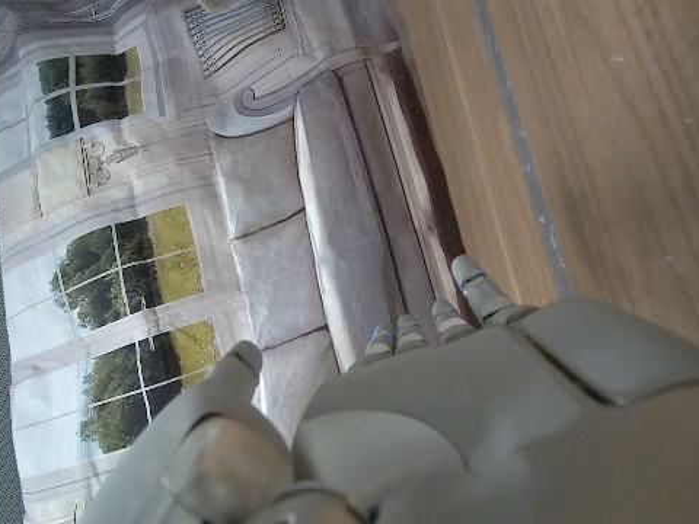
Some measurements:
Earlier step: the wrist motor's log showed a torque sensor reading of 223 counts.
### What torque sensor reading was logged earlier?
223 counts

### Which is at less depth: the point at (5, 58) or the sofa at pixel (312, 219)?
the sofa at pixel (312, 219)

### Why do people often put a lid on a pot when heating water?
A lid traps heat, so the water boils faster.

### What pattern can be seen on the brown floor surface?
wood grain

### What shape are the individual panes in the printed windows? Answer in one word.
rectangular

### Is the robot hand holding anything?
No object can be seen in the robot hand's grip.

